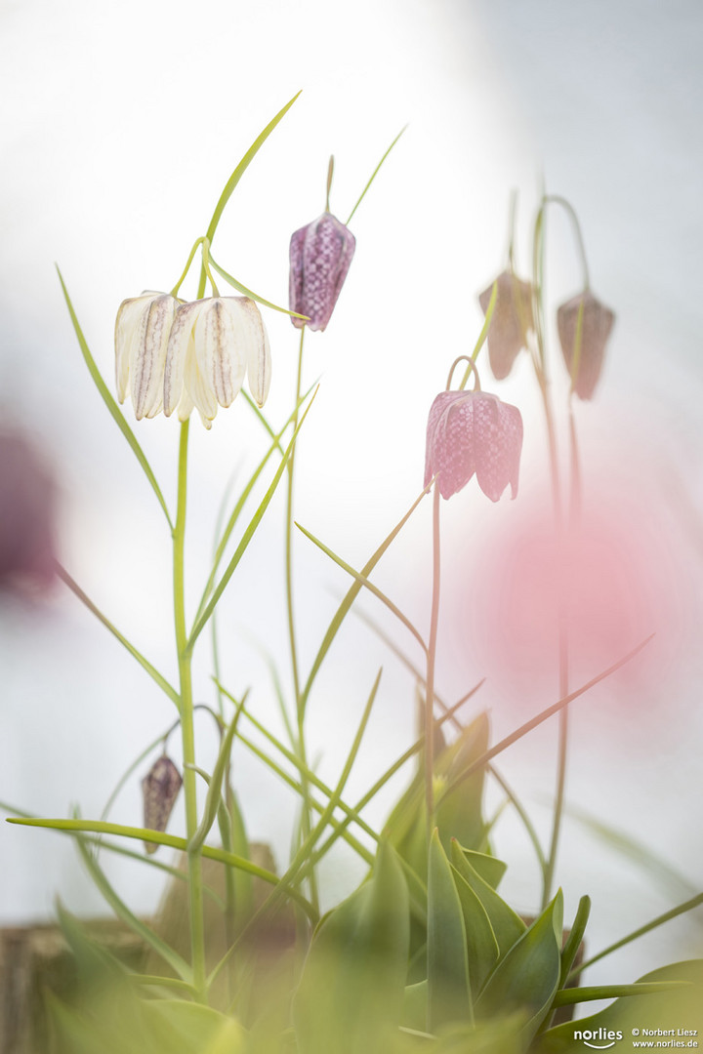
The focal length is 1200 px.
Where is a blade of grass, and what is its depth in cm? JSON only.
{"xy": [159, 840], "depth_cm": 34.0}
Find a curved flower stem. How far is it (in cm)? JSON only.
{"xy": [558, 545], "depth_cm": 40.7}
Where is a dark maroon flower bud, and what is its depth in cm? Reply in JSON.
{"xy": [318, 268], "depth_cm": 37.4}
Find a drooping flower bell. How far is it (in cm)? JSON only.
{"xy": [215, 356], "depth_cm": 33.9}
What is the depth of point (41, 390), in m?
0.536
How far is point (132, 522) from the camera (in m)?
0.543
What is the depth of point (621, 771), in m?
0.534
